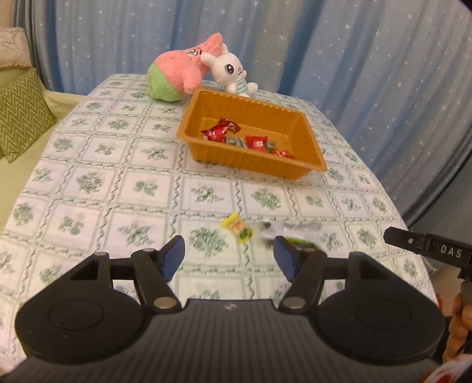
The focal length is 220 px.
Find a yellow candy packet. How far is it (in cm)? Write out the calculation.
Location: (233, 222)
Opposite edges: (227, 217), (247, 240)
Span in the image = √((247 − 227)² + (240 − 217)²) = 30 px
Real span ≈ 4.4 cm
Distance = focal length × real span ÷ span in the image = 220 × 4.4 ÷ 30 = 32.3 cm
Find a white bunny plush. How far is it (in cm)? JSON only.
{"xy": [228, 73], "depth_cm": 52.4}
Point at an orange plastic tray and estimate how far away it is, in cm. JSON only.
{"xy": [286, 127], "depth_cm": 51.7}
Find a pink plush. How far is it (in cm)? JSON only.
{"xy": [184, 71], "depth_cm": 47.0}
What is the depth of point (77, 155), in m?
0.338
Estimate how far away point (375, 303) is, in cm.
5.1
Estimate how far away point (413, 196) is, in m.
0.974
